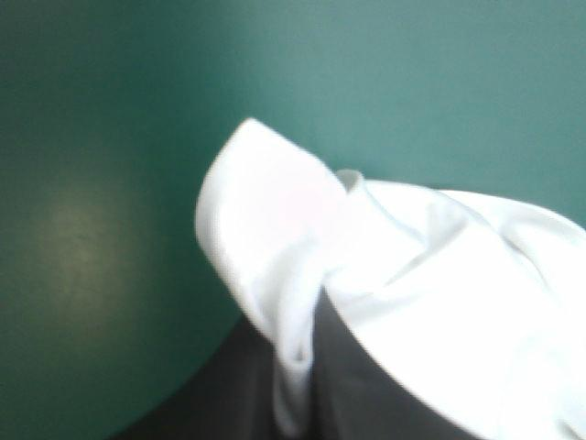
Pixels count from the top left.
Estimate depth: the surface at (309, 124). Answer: 20.7cm, roughly.
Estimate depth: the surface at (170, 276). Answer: 21.7cm, roughly.
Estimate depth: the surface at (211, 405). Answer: 6.6cm, roughly.
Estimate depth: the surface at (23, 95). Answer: 20.1cm, roughly.
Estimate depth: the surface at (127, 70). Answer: 20.0cm, roughly.
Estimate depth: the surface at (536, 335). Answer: 18.2cm, roughly.
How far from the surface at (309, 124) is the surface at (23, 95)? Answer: I get 12.6cm.
